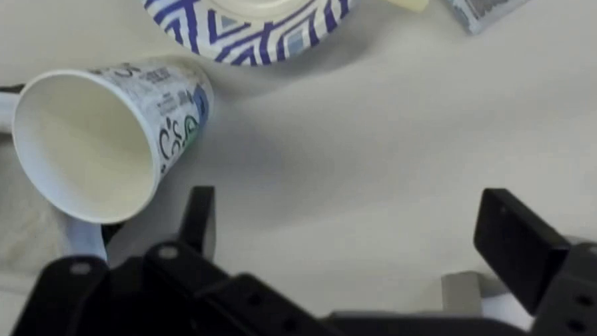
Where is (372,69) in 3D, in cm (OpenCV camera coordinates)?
(4.6, -6.2, 31.1)

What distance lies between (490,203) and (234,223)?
25.3 centimetres

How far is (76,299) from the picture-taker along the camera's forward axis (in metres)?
0.097

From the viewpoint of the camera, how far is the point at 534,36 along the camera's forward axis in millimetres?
285

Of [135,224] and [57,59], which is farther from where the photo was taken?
[135,224]

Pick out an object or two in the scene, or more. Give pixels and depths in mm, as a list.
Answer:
- paper cup (88,144): 283 mm

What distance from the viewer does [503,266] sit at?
0.151m

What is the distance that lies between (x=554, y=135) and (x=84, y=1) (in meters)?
0.320

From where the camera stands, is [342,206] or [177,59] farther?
[342,206]

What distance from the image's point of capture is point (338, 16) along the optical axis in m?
0.268

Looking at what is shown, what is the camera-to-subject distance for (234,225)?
386 millimetres

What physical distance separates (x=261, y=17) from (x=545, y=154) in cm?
19.2

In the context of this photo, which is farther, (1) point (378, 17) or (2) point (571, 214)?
(2) point (571, 214)

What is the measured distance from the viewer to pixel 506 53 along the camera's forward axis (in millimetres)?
291

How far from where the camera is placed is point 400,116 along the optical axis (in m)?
0.320

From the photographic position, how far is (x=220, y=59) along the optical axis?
28.9 centimetres

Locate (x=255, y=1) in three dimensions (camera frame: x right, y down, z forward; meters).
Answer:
(-0.027, -0.103, 0.301)

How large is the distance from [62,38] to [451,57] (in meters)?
0.272
